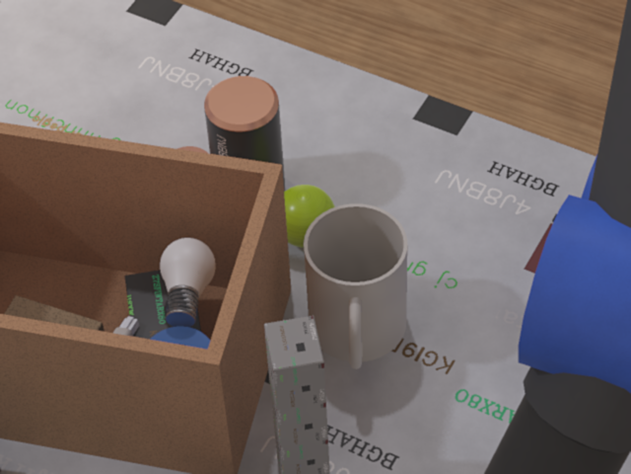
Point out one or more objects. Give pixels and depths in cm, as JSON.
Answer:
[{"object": "box", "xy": [298, 396], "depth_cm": 127.0}]

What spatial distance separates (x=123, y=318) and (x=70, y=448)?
0.453 ft

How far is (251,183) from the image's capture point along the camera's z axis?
55.06 inches

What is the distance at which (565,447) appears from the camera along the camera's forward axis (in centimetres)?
92.0

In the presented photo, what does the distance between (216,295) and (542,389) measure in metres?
0.63

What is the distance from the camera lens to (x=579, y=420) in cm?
90.8

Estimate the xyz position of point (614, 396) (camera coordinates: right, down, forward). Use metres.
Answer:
(0.157, 0.084, 0.898)

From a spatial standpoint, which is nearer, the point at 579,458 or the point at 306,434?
the point at 579,458

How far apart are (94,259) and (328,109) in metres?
0.28

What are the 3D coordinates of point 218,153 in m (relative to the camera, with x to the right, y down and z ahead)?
(-0.086, -0.074, 1.522)

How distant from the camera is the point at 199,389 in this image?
1304 millimetres

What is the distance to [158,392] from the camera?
1321 millimetres

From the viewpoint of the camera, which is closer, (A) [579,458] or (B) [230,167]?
(A) [579,458]

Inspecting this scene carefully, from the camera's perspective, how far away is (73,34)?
5.687ft

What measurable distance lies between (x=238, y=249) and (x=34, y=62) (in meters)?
0.37

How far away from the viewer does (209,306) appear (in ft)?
4.96

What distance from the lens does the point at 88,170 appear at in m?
1.44

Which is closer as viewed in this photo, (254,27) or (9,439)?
(9,439)
